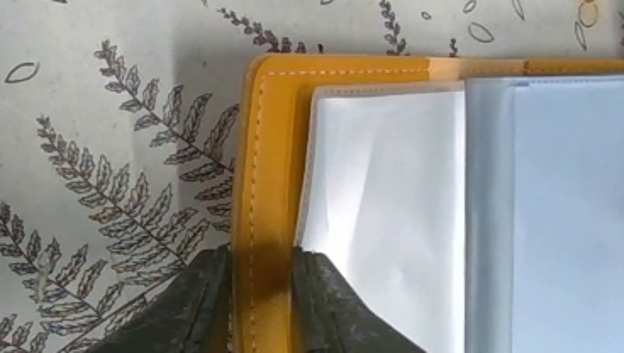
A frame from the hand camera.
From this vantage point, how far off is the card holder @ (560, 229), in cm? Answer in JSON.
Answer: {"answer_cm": 20.3}
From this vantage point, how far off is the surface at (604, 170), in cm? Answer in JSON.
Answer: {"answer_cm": 20.8}
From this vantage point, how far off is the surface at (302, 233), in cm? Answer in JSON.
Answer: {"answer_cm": 15.3}
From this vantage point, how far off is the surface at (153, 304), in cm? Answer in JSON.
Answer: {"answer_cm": 10.8}
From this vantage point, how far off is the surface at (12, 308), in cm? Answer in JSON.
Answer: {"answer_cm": 14.0}
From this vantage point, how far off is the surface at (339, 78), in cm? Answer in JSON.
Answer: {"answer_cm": 15.8}
